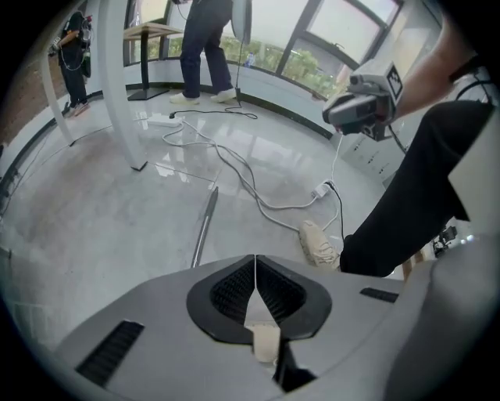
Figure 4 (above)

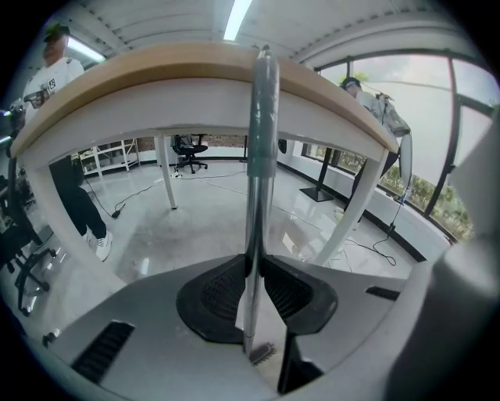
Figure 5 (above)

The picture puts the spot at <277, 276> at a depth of 80 mm.
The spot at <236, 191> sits 1341 mm from the camera.
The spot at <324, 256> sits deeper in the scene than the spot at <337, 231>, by 61 mm.
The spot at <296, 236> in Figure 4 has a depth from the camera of 392 mm.
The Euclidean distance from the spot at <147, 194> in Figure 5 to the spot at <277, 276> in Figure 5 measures 1535 mm.
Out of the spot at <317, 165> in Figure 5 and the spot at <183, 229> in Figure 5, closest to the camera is the spot at <183, 229> in Figure 5.
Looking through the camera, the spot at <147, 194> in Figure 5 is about 1063 mm away.
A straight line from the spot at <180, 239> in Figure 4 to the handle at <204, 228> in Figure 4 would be 75 mm long.
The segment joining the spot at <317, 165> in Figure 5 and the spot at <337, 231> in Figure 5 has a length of 1807 mm.
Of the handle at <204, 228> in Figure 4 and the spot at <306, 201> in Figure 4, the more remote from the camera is the spot at <306, 201> in Figure 4.
